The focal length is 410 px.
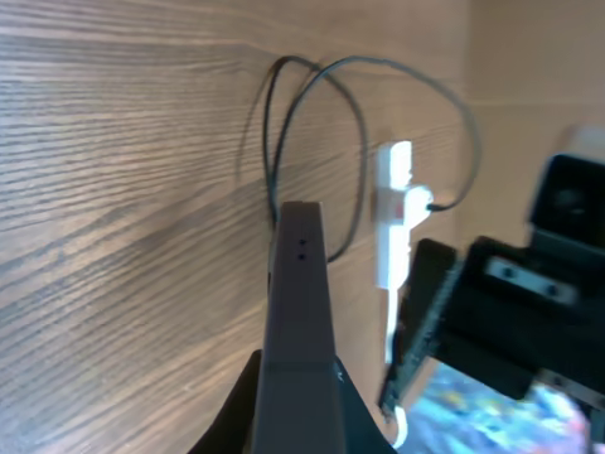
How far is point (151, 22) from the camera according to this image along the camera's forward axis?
0.255 metres

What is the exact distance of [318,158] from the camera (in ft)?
1.398

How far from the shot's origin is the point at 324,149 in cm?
43.5

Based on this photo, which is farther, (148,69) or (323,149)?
(323,149)

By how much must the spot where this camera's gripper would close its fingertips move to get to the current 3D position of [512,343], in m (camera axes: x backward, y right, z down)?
(-0.106, 0.104, 0.024)

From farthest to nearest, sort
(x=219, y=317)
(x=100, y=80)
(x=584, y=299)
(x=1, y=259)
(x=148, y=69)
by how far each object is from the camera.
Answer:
(x=219, y=317)
(x=148, y=69)
(x=100, y=80)
(x=1, y=259)
(x=584, y=299)

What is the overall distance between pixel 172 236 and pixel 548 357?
0.236 meters

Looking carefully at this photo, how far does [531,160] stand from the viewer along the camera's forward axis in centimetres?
79.2

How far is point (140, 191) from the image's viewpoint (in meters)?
0.264

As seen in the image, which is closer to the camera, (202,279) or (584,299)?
(584,299)

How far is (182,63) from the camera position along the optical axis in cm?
27.7

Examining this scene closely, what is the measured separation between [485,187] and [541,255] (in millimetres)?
716

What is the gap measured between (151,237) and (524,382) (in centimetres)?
23.4

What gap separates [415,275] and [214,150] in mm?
184

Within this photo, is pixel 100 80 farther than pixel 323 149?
No

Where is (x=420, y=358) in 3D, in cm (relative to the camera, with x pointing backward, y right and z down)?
(-21.1, 6.1, 6.8)

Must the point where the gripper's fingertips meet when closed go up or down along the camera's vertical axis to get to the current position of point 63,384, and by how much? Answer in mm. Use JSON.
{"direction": "down", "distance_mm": 58}

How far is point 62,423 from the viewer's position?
0.241m

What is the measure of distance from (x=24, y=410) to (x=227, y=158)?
0.206 meters

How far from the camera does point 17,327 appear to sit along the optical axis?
215 mm

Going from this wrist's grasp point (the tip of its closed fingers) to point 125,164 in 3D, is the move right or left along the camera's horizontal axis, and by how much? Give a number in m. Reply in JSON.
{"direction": "left", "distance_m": 0.109}

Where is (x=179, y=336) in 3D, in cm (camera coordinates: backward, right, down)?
(-30.6, -9.2, 8.1)

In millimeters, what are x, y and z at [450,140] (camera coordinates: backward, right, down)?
(-799, 290, -169)

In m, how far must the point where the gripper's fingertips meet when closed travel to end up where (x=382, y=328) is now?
0.568

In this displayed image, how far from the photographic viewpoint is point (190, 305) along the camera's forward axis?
311 mm

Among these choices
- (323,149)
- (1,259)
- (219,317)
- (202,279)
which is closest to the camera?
(1,259)

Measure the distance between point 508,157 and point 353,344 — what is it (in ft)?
1.716
